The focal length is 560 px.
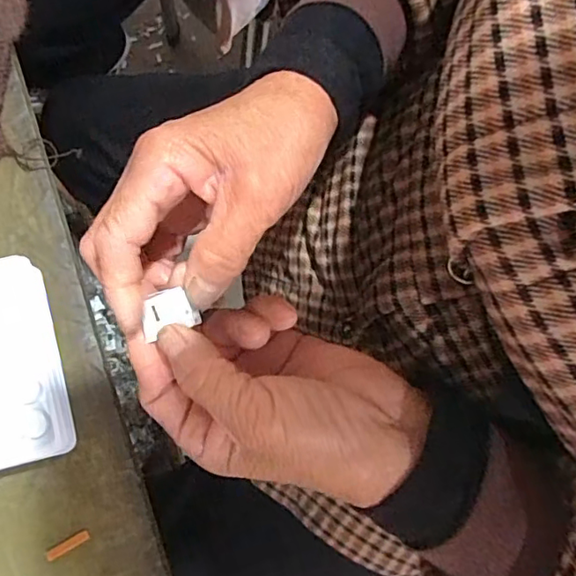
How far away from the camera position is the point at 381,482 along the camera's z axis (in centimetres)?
23.7

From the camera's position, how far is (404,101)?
33.1cm

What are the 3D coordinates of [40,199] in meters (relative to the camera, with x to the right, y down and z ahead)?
(-0.134, -0.048, 0.282)

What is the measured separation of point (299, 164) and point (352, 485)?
0.135 metres

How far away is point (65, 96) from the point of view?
50.0 centimetres

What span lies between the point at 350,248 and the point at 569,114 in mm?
173

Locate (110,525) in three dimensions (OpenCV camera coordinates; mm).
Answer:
(-87, 114, 259)

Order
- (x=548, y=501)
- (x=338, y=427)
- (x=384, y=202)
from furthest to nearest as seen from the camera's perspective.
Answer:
(x=384, y=202) → (x=548, y=501) → (x=338, y=427)

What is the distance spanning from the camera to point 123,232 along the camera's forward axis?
0.744 feet

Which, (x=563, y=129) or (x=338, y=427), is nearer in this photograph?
(x=563, y=129)

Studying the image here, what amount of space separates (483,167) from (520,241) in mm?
28

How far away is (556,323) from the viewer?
0.203 m

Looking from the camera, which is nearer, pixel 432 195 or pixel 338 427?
pixel 338 427

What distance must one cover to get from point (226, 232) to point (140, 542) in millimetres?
154

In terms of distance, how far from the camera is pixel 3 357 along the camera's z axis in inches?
9.60

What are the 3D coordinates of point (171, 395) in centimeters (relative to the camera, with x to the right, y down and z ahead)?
(-5.8, 5.1, 26.3)

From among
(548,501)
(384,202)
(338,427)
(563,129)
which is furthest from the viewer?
(384,202)

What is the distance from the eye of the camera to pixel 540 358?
8.31 inches

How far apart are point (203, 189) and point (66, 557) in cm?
18.5

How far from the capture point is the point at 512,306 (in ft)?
0.687

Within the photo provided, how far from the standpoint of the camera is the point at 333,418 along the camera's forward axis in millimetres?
234

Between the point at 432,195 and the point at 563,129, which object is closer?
the point at 563,129

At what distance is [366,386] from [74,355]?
142mm
